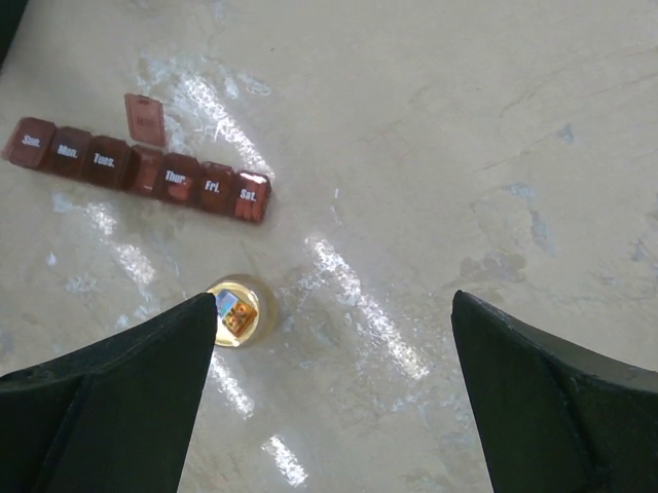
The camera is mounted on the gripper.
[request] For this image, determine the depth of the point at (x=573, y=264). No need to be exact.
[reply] ~35 centimetres
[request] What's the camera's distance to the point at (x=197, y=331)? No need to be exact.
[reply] ~13 centimetres
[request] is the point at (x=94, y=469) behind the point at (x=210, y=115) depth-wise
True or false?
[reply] false
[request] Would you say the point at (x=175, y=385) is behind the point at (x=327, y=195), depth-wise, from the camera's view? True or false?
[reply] false
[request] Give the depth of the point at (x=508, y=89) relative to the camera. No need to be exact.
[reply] ~36 centimetres
